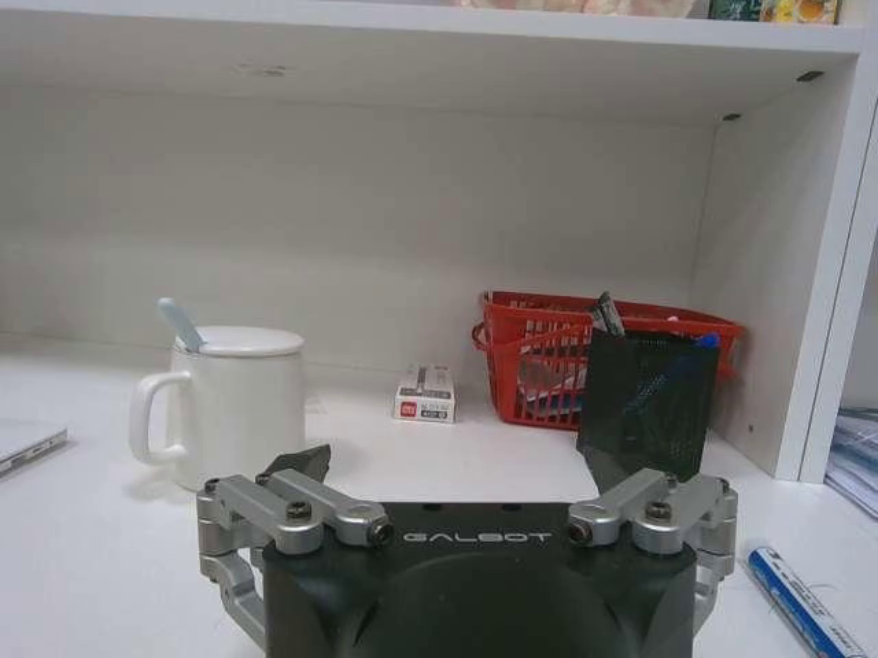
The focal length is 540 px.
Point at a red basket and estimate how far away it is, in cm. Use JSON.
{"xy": [537, 369], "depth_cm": 49.7}
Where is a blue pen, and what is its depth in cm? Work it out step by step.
Position in the image: (803, 606)
Endpoints: (791, 620), (817, 598)
Size in pixels = √((817 - 791)² + (620 - 598)²) = 34 px
Actual size ≈ 1.7 cm
Distance = focal length × actual size / size in pixels = 540 × 1.7 / 34 = 27.0 cm
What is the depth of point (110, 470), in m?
0.357
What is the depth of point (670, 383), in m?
0.397
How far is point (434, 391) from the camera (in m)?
0.536
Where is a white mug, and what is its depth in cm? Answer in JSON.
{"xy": [235, 400], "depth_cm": 32.8}
